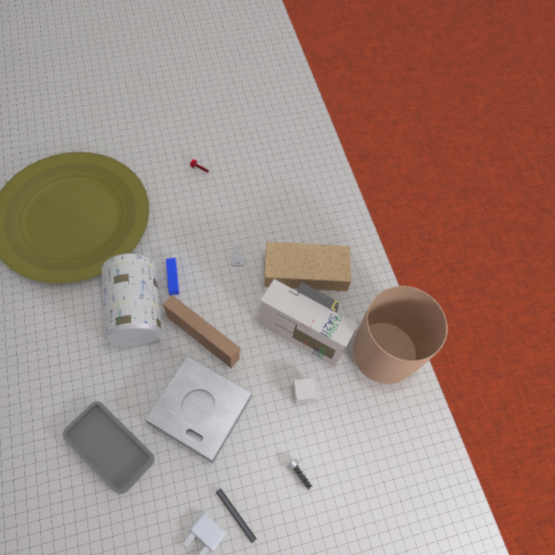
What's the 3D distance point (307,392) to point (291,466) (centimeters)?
approx. 9 cm
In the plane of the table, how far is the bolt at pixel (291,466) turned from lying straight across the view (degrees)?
approx. 53 deg
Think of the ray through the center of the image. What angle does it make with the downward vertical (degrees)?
approx. 27 deg
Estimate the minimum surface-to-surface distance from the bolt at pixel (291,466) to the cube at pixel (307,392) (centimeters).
approx. 7 cm
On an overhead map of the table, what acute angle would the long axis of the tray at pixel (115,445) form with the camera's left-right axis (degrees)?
approx. 41 deg
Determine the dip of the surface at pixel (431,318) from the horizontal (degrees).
approx. 89 deg
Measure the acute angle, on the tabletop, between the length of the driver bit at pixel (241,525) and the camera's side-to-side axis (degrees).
approx. 51 deg
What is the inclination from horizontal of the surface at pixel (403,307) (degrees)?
approx. 88 deg
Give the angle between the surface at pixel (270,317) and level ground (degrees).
approx. 90 deg
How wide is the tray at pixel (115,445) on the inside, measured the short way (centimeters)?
approx. 5 cm
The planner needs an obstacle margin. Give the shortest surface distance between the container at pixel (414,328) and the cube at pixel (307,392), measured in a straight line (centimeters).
approx. 7 cm
